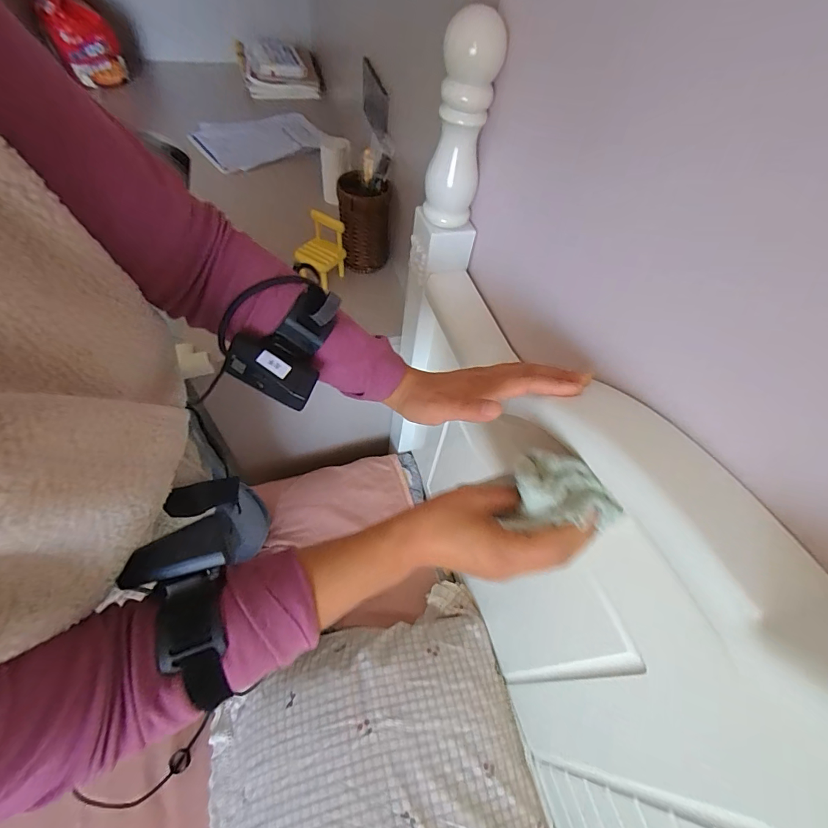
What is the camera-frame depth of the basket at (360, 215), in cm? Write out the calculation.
Edge pixels: (359, 171), (359, 273)
Actual span across the view ≈ 19.6 cm
Apparent span = 273 − 171 = 102 px
Focal length ≈ 410 px
Distance from the camera = focal length × actual span / apparent span = 410 × 19.6 / 102 = 78.8 cm
